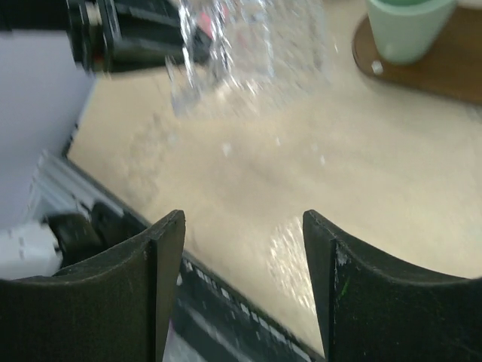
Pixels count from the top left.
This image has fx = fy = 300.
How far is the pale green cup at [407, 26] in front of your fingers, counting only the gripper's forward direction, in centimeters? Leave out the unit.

19.0

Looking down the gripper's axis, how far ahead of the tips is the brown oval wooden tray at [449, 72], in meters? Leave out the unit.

0.225

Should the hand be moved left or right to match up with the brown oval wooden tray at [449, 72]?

right

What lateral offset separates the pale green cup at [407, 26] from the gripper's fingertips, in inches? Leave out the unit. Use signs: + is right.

5.7

